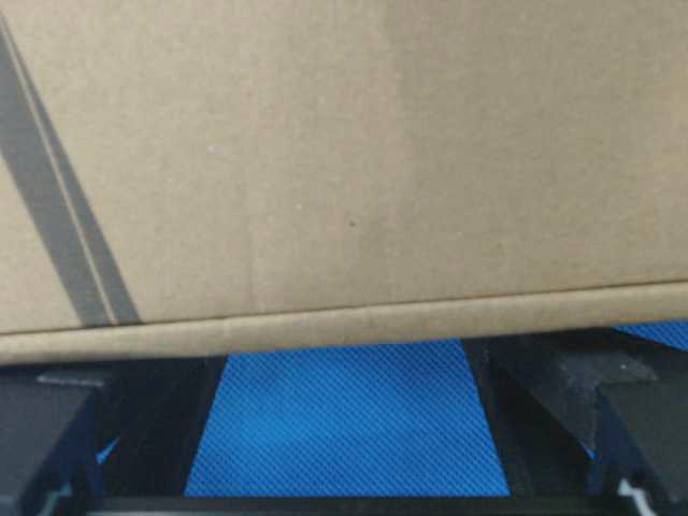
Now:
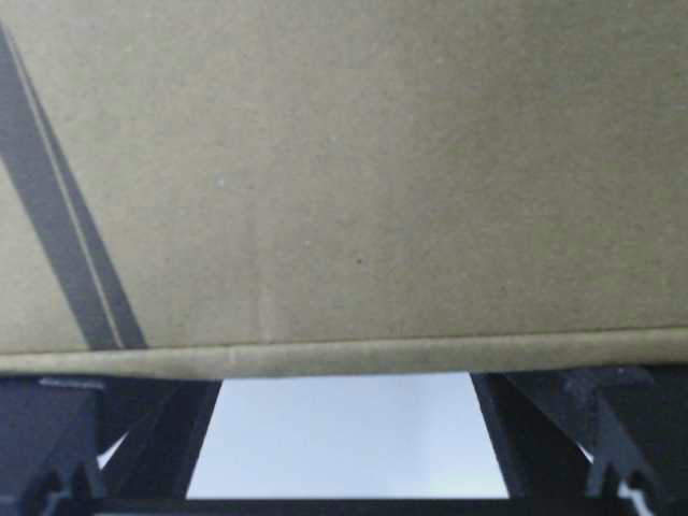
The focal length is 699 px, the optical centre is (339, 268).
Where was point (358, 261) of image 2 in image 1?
moved
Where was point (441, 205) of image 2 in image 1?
moved
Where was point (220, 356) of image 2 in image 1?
moved
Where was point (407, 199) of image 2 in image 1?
moved
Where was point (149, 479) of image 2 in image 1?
on the gripper
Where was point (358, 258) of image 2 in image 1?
moved
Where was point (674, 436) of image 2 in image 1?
on the gripper
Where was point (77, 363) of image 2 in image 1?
moved
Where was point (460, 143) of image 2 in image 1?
moved
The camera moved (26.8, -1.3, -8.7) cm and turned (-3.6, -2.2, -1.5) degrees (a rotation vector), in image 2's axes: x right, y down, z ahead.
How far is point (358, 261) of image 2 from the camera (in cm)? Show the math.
Same point in image 1: it moved, so can't triangulate
Depth ≈ 8.4 cm
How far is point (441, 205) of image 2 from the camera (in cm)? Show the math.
Same point in image 1: it moved, so can't triangulate
Depth ≈ 8.0 cm
